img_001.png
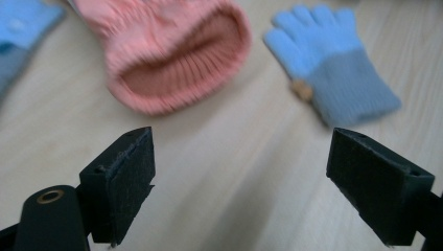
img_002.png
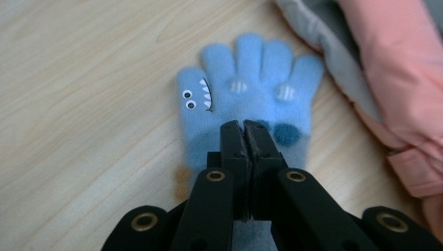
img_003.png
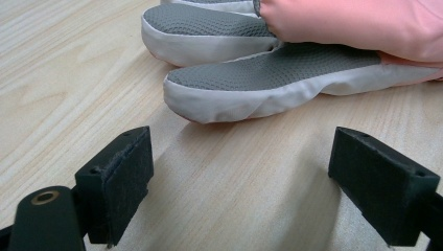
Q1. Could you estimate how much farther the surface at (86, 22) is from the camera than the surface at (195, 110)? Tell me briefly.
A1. Roughly 5.5 centimeters farther from the camera.

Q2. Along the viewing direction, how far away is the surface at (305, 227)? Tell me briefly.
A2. Approximately 9.3 centimeters.

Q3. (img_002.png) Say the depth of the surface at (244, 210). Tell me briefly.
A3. About 8.3 centimeters.

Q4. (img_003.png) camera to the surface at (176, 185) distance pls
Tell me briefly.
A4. Estimated at 10.1 centimeters.

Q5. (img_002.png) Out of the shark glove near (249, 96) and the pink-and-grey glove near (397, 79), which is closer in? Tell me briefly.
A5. Should be the pink-and-grey glove.

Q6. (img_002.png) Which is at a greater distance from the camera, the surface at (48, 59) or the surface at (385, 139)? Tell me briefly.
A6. the surface at (48, 59)

